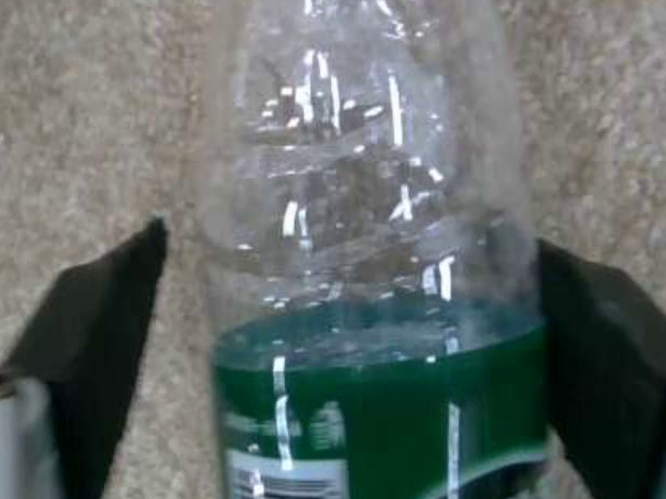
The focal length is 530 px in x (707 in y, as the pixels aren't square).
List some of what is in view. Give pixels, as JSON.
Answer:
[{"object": "bottle", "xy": [371, 299]}]

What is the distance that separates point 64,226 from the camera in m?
0.158

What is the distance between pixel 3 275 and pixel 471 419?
153 mm

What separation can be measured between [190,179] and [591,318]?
10.5 centimetres

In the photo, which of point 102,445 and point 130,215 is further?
point 130,215

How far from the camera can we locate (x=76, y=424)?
0.076 m

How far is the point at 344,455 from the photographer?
8.2 cm

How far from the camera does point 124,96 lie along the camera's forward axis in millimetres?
152

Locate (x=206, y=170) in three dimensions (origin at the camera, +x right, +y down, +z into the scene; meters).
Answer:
(-0.034, -0.016, 0.139)

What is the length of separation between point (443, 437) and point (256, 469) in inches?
1.21

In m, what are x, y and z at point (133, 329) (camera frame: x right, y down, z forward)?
(-0.040, 0.012, 0.103)

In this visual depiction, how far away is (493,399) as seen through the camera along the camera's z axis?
0.088 metres

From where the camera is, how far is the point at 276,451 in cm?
8.4

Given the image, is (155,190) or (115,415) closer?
(115,415)

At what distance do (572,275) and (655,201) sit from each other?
0.044 meters

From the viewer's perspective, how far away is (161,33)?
148 mm

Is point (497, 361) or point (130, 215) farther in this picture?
point (130, 215)

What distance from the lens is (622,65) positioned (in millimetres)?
130
